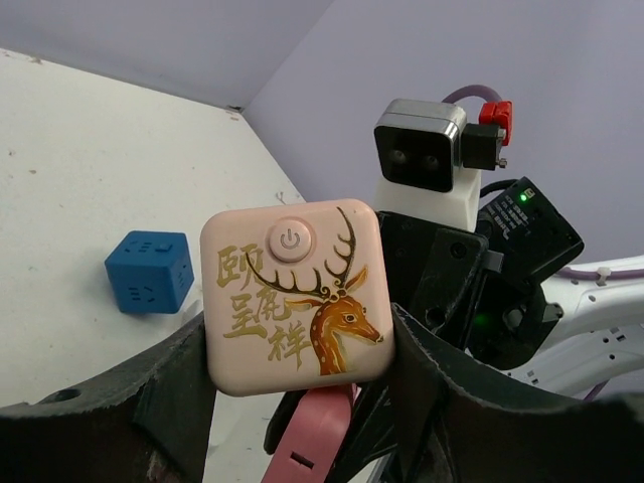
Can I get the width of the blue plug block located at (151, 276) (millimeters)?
In reality, the blue plug block located at (151, 276) is 79 mm wide.
